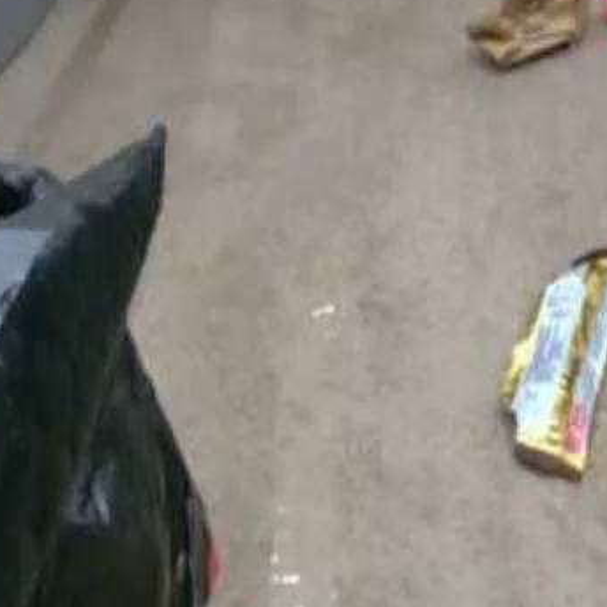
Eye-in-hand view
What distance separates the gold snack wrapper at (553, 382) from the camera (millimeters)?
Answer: Approximately 657 mm.
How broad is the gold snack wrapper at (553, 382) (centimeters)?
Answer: roughly 7.0 cm
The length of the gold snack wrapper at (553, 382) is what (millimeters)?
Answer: It measures roughly 176 mm.
